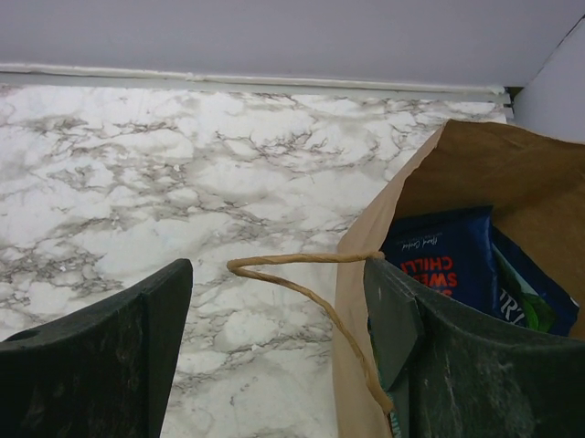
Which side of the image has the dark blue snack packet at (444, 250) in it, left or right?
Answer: right
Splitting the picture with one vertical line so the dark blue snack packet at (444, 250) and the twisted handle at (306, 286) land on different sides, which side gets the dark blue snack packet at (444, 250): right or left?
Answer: right
